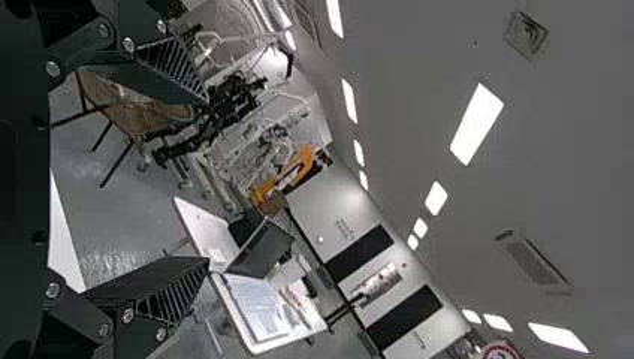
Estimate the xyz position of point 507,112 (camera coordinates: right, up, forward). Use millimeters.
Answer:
(1498, 525, 2605)

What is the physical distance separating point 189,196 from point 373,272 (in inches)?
260.52

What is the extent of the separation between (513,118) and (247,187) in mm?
4410

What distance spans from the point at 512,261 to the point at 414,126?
2170mm

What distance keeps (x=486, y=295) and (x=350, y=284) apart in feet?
12.090

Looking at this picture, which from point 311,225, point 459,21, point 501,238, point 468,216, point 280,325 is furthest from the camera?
point 311,225

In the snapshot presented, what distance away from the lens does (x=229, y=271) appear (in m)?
1.082

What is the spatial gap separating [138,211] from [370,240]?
24.062 feet

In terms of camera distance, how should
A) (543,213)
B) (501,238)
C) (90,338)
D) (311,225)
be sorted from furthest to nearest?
1. (311,225)
2. (501,238)
3. (543,213)
4. (90,338)

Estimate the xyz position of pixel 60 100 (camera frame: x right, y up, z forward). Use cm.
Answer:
(-185.1, 54.5, 227.7)

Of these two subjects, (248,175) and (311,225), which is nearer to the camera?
(248,175)

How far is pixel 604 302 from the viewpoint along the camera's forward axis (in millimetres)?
3004

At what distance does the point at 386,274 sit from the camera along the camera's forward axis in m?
8.935

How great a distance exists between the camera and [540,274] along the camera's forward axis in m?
3.643

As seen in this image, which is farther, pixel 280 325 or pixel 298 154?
pixel 298 154

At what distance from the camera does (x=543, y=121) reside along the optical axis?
7.601 feet

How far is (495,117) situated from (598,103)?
0.780 m

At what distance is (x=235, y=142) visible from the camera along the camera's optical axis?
210.28 inches

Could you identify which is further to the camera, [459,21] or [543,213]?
[543,213]

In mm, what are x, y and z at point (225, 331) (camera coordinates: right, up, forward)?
(-403, -638, 1342)

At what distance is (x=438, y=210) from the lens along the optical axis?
216.57 inches

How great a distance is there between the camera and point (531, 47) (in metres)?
1.989

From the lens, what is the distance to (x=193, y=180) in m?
3.862
